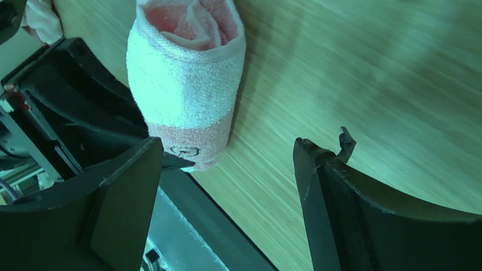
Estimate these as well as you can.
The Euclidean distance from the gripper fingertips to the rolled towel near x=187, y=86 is 0.04 m.
